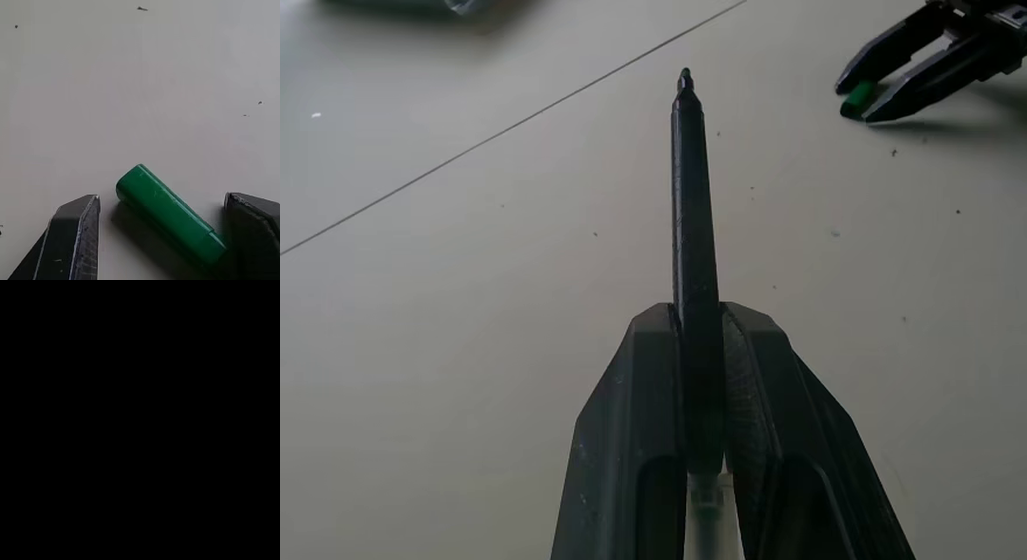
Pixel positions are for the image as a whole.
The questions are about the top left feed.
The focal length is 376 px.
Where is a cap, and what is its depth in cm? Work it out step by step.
Position in the image: (169, 215)
Endpoints: (124, 176), (219, 260)
Apparent size = √((219 - 124)² + (260 - 176)²) = 127 px
True size ≈ 3.2 cm
Distance = focal length · true size / apparent size = 376 · 3.2 / 127 = 9.5 cm
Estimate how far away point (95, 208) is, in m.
0.099
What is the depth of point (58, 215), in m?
0.081
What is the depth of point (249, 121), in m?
0.117
